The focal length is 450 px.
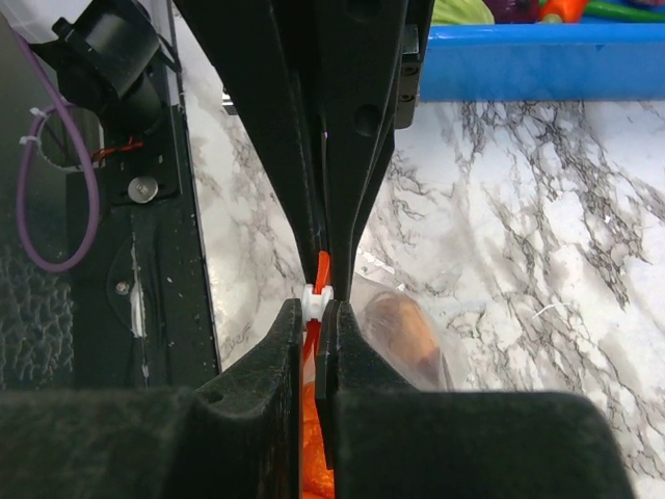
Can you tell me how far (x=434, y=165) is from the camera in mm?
467

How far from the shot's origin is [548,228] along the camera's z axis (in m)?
0.443

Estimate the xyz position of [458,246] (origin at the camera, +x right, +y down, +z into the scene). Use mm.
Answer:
(123, -2, 437)

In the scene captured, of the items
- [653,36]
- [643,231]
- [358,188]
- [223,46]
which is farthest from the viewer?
[643,231]

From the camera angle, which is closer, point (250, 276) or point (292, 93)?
point (292, 93)

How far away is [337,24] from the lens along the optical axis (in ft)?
0.346

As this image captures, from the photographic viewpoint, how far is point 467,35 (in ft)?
1.192

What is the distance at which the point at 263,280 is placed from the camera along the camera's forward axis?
16.87 inches

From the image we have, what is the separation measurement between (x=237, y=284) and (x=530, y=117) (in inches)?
14.06

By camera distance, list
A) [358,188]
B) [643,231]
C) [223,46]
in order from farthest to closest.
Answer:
[643,231], [358,188], [223,46]

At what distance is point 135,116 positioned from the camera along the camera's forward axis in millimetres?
442

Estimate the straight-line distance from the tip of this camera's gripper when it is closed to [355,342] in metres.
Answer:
0.047

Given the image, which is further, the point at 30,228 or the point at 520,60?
the point at 30,228

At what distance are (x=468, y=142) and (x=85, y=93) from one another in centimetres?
36.5

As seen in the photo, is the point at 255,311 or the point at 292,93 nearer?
the point at 292,93

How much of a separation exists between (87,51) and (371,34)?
1.061 ft

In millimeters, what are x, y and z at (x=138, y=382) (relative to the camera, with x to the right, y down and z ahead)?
(-170, 117, 397)

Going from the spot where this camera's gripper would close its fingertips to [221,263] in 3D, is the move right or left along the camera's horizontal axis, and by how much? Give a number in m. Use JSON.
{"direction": "left", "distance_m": 0.102}

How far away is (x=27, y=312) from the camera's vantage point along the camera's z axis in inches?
16.46

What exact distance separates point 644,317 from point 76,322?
0.528m

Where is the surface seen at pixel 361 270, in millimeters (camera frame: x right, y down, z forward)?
(28, 20, 430)

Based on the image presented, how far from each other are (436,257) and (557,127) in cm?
20.5

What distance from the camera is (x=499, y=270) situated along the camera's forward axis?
0.429 meters

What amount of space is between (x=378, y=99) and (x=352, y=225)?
42 mm

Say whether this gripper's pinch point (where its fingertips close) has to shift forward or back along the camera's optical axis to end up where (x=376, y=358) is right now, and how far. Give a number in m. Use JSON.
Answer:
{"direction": "back", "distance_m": 0.055}

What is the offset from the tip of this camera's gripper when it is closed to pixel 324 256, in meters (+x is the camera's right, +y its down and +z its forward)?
(0.002, -0.017, 0.004)

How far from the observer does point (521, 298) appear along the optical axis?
42.0 cm
